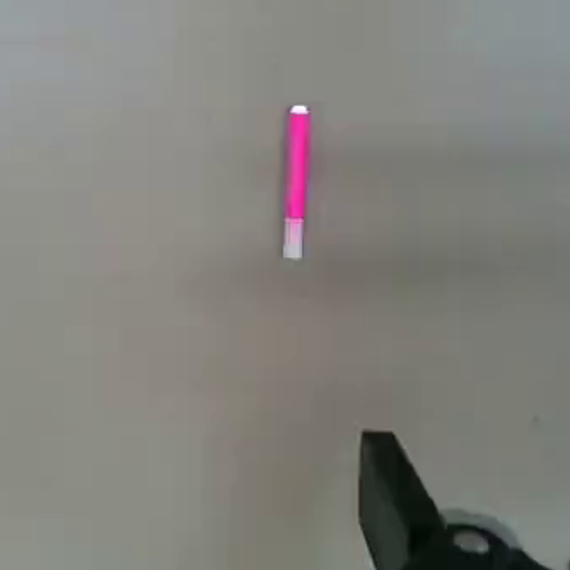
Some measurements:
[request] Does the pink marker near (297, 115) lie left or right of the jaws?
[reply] right
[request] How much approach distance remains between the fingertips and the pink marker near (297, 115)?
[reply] 42.0 centimetres
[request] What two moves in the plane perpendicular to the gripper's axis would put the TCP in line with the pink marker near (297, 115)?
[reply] right 8.0 centimetres, then up 9.2 centimetres
